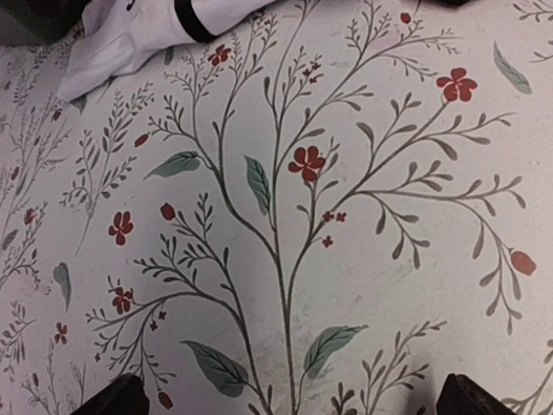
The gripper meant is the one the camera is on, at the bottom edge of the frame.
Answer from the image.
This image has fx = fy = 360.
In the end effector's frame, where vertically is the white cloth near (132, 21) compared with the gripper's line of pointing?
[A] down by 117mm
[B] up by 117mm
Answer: B
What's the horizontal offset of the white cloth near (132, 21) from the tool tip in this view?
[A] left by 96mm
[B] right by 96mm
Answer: A
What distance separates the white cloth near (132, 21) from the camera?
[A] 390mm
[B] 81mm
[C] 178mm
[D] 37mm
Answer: C
